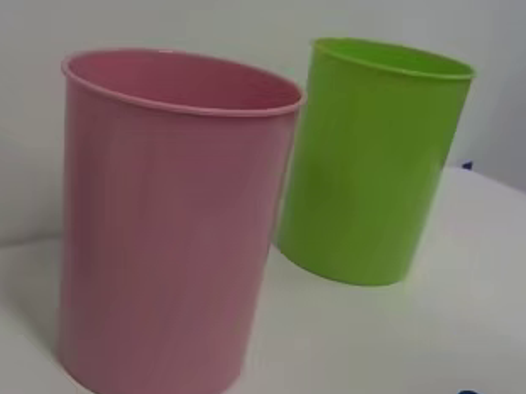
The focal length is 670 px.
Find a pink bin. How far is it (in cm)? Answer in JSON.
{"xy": [171, 195], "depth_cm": 39.6}
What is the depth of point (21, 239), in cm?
66.3
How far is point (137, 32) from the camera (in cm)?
64.4
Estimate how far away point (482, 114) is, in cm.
107.3
